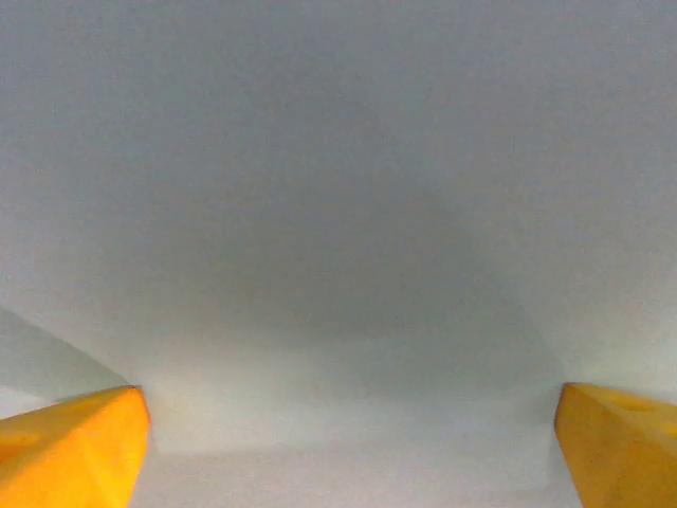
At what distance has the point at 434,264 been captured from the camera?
0.08 meters

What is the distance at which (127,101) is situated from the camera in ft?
0.22

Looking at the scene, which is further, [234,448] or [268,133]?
[234,448]

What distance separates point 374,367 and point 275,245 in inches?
1.34

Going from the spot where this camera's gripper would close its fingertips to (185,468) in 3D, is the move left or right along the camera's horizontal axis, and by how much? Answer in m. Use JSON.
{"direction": "left", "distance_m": 0.040}

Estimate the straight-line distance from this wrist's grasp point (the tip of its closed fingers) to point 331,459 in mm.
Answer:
16

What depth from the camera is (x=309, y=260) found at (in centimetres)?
7.8

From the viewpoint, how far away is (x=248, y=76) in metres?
0.07

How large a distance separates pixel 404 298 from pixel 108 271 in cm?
5.7

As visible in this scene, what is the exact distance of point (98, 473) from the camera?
7.8cm

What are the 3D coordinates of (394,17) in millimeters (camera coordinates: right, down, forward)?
(7, -35, 61)

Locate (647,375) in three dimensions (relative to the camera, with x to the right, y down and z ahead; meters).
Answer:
(0.065, 0.026, 0.088)

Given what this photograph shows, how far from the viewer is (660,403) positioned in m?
0.08

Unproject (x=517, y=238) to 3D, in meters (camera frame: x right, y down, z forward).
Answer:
(0.032, -0.003, 0.075)

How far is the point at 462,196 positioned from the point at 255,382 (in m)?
0.06

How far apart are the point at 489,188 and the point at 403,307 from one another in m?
0.03

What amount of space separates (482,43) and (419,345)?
5.6cm

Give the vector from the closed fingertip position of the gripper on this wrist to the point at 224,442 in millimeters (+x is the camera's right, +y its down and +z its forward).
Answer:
(-29, 9, 5)

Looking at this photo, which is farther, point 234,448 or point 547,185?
point 234,448

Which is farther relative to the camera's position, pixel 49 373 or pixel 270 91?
pixel 49 373

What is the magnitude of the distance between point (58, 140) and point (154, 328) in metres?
0.04

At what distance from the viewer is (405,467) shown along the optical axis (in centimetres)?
10.0

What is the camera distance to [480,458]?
0.10 m

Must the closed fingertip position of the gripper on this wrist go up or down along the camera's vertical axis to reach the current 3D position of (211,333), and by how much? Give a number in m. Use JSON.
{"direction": "up", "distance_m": 0.019}

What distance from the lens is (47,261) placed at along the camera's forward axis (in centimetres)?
7.9
